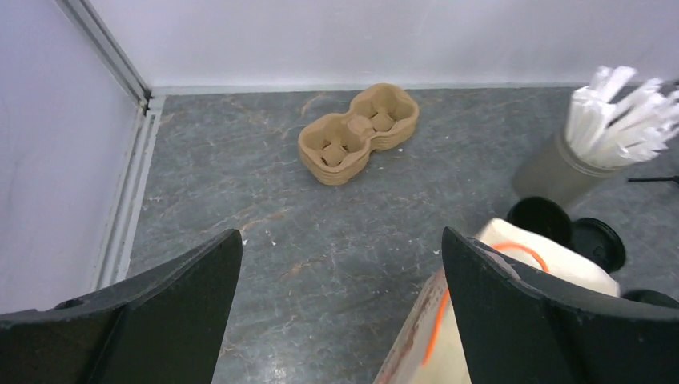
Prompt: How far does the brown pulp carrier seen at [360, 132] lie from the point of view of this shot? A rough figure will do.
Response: The camera is 22 in from the brown pulp carrier seen at [360, 132].

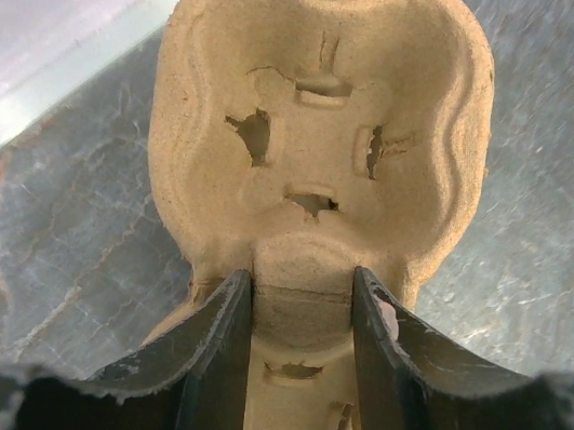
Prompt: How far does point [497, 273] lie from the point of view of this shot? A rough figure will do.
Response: The camera is 11 in from point [497, 273].

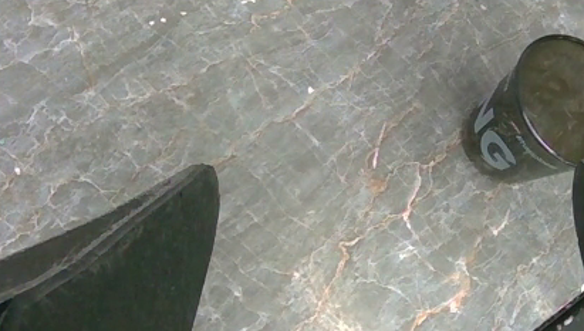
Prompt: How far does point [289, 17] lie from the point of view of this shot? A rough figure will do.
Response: The camera is 17 in from point [289, 17].

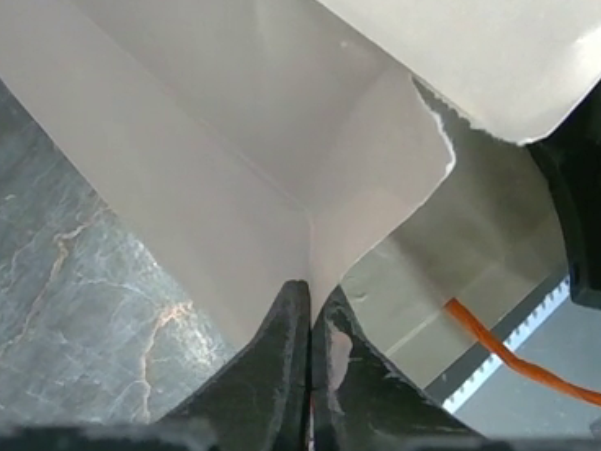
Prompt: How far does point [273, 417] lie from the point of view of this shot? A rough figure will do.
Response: The camera is 3 in from point [273, 417].

